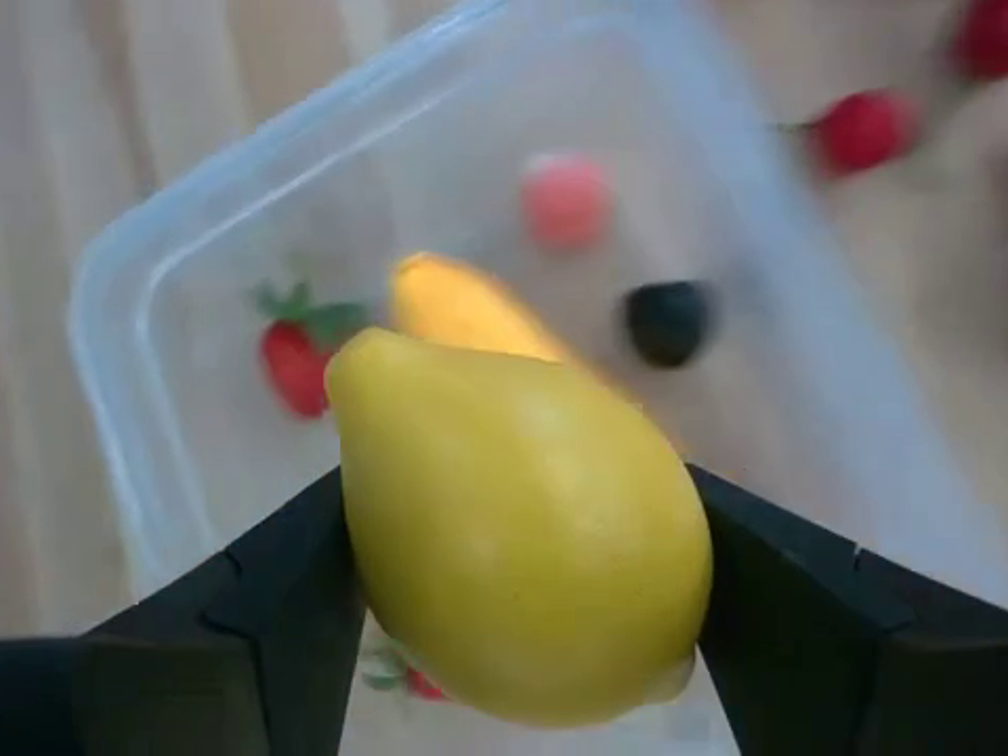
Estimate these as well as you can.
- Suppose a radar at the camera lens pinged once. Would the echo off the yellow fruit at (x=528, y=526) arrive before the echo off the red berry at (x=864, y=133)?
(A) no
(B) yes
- (B) yes
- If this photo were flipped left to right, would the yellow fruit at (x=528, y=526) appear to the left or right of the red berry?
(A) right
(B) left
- (A) right
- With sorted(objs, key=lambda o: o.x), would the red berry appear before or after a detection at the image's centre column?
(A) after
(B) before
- (A) after
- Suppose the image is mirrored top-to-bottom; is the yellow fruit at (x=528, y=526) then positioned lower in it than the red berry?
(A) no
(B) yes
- (A) no
